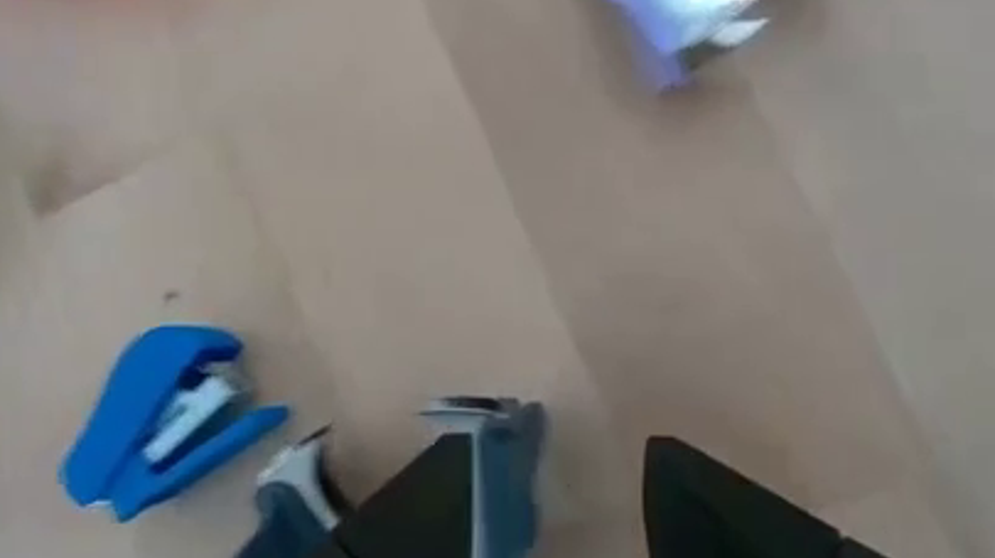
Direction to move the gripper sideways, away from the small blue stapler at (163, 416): right.
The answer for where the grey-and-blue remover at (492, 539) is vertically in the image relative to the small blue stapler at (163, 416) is down.
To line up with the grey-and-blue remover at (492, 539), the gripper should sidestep left.
